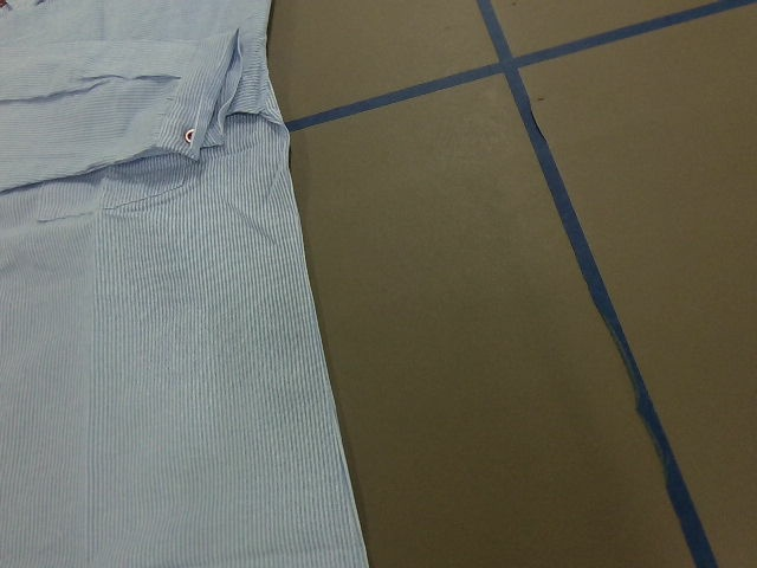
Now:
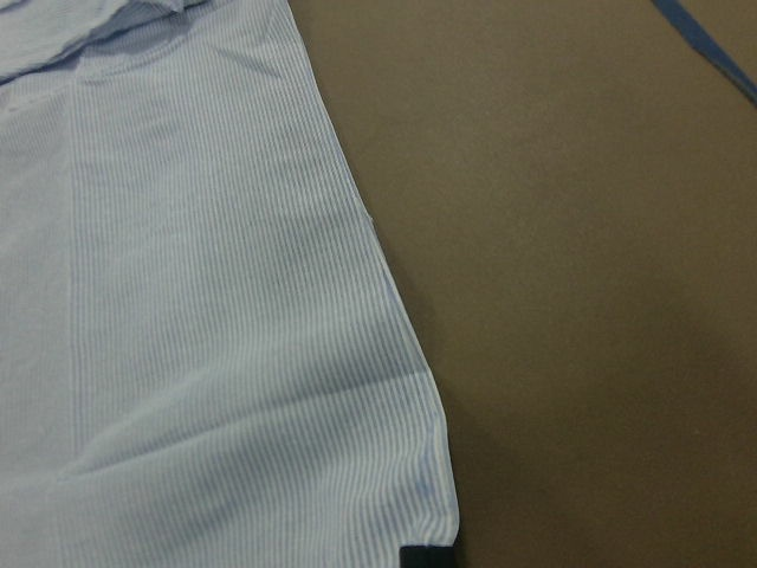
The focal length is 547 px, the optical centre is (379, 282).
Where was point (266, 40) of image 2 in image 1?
[268, 203]
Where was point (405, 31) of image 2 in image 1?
[383, 225]
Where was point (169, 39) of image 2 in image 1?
[184, 179]
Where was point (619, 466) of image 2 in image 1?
out of view
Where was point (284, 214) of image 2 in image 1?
[268, 382]
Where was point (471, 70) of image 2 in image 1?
[429, 279]
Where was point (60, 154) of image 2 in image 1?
[83, 277]
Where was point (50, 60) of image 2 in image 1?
[74, 174]
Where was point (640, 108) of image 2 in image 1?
[547, 348]
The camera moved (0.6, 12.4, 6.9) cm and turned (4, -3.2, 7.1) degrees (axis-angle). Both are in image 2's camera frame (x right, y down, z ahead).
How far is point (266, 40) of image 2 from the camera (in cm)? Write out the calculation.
Same point in image 1: (268, 203)
Lens distortion: small
Corrected for the turn = (268, 203) rotated by (-4, 3.2, -7.1) degrees = (294, 254)
Shift in y = 254 - 40 = 214 px
Pixels from centre = 254 - 282 = -28 px
Depth = (focal length * move down - pixels from centre * move ahead) / shift = (547 * 12.4 - (-28) * 6.9) / 214 = (6782.8 - (-193.2)) / 214 = 6976 / 214 = 32.6 cm
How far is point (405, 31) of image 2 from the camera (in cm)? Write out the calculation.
Same point in image 1: (383, 225)
Lens distortion: small
Corrected for the turn = (383, 225) rotated by (-4, 3.2, -7.1) degrees = (409, 261)
Shift in y = 261 - 31 = 230 px
Pixels from centre = 261 - 282 = -21 px
Depth = (focal length * move down - pixels from centre * move ahead) / shift = (547 * 12.4 - (-21) * 6.9) / 230 = (6782.8 - (-144.9)) / 230 = 6927.7 / 230 = 30.1 cm
